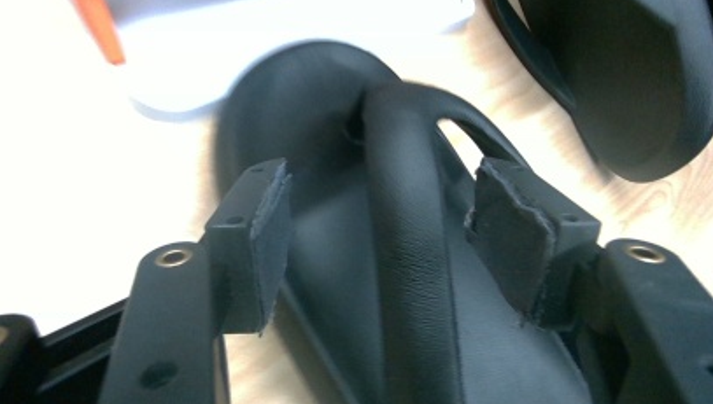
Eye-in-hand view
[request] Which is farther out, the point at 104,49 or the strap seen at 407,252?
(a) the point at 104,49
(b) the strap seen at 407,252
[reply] (a)
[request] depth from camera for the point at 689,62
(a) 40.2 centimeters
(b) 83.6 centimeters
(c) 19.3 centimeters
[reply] (c)
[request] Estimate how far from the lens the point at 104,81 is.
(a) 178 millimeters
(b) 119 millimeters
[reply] (a)
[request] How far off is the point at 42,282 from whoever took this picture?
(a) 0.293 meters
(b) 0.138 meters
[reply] (b)
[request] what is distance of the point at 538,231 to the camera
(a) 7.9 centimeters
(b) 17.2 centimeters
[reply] (a)
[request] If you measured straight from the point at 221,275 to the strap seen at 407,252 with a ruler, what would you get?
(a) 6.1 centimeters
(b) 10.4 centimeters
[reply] (a)
